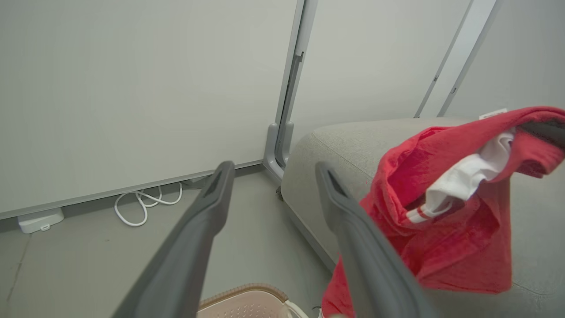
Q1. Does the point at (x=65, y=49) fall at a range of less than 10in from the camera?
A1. Nope.

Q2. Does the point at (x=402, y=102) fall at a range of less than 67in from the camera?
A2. Yep.

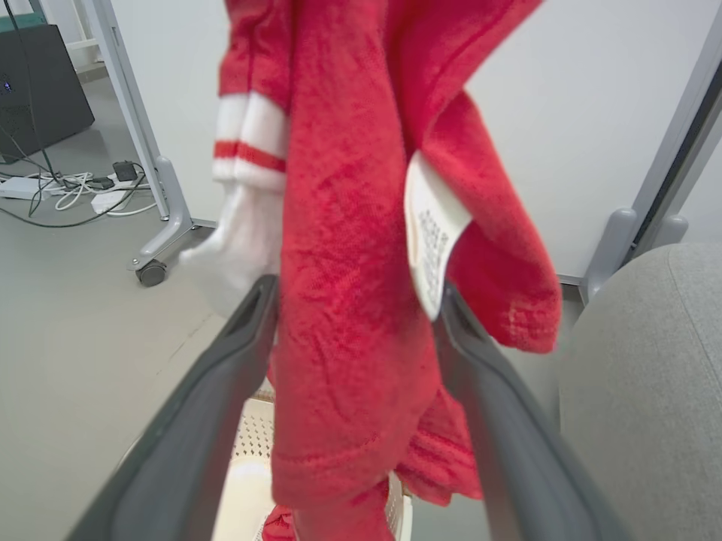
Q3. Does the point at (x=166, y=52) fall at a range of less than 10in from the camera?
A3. Nope.

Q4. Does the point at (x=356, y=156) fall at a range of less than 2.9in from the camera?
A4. Nope.

